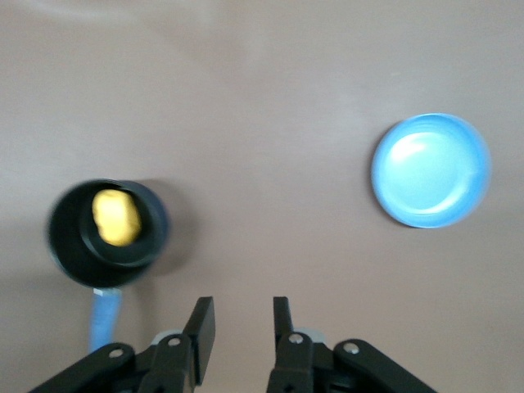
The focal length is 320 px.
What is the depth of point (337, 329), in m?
0.583
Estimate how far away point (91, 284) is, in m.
0.487
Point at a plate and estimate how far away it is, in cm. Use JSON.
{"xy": [431, 163], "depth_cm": 55.5}
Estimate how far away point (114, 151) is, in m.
0.547
